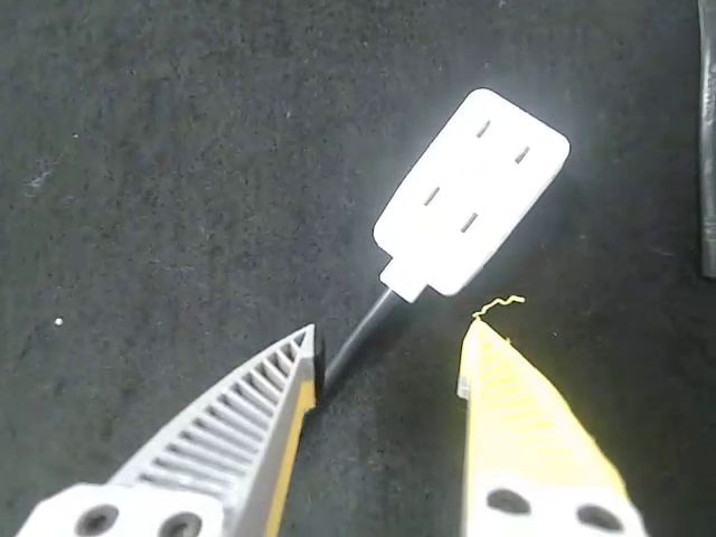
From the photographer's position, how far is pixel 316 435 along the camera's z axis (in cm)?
15.0

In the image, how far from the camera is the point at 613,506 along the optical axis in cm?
7.3

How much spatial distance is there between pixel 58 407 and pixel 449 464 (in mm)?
127

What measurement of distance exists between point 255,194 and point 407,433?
3.38 inches

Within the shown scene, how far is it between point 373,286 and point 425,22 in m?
0.082

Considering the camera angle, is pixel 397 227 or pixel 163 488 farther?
pixel 397 227

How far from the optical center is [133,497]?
0.073 m

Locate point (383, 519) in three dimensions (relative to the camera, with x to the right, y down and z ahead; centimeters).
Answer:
(1.0, 7.2, 14.3)

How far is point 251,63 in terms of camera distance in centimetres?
16.7

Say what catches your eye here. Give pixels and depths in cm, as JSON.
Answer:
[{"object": "outlet socket", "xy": [470, 190], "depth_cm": 12.8}, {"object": "desk", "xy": [134, 169], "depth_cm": 17.2}]

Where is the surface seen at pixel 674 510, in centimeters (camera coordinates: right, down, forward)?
(8.3, 6.3, 12.9)

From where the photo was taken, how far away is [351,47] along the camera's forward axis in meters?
0.160

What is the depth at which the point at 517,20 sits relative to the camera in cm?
15.0

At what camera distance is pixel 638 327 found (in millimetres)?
135

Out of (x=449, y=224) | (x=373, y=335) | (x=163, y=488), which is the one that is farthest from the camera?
(x=373, y=335)

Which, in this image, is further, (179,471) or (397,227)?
(397,227)

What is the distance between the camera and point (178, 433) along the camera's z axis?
0.295 ft

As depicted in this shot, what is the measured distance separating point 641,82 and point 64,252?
0.187m
